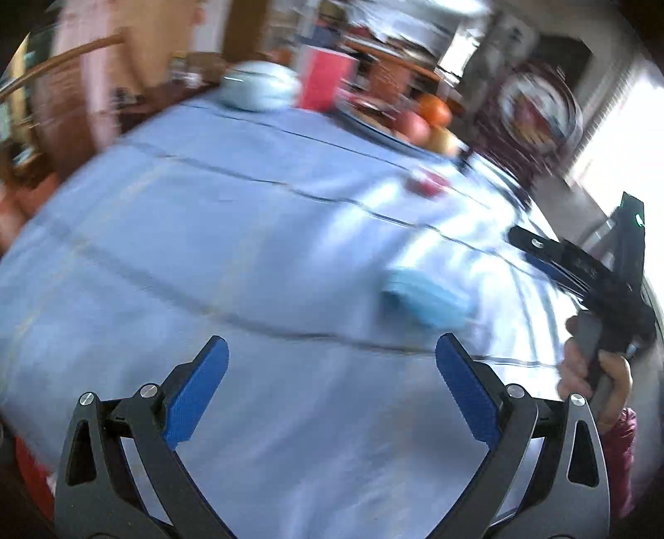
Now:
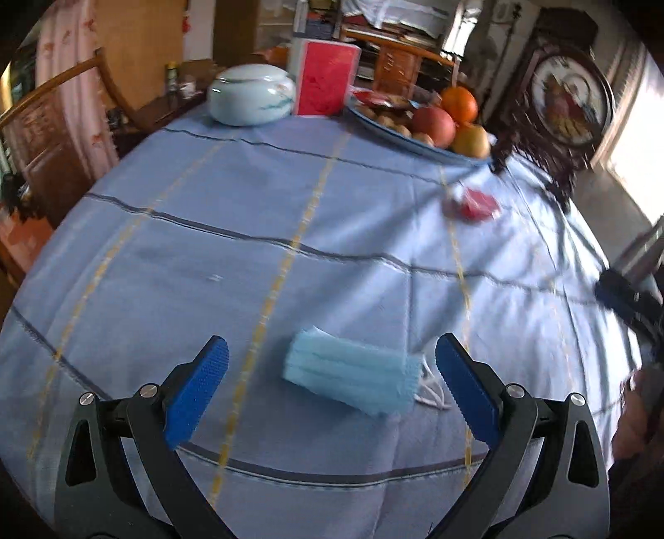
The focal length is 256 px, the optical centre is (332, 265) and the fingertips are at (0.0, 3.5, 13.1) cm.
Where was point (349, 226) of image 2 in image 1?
[330, 183]
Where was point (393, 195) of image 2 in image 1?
[367, 171]
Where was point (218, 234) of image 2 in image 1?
[230, 176]
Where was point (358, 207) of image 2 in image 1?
[339, 173]
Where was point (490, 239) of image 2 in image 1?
[442, 209]
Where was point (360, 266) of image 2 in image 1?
[337, 205]
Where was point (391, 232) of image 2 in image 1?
[362, 192]
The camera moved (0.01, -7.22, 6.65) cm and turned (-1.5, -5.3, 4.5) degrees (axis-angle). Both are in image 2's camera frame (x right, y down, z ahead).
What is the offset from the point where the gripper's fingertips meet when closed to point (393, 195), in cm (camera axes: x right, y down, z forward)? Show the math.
In image 1: (367, 171)
Lens distortion: too large to triangulate
Depth ≈ 27.3 cm
Right of the camera ≈ 6.8 cm
Down from the camera ≈ -7.8 cm
From the fingertips = (right, down, depth) − fingertips = (6.8, -7.8, 27.3) − (0.0, 3.5, 13.1) = (6.8, -11.3, 14.2) cm
Between the fingers? no
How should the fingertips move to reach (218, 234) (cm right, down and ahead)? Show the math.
In image 1: (230, 176)
Lens distortion: too large to triangulate
Depth ≈ 19.8 cm
Right of the camera ≈ -9.5 cm
Down from the camera ≈ -2.6 cm
From the fingertips = (right, down, depth) − fingertips = (-9.5, -2.6, 19.8) − (0.0, 3.5, 13.1) = (-9.5, -6.1, 6.7) cm
Between the fingers? no
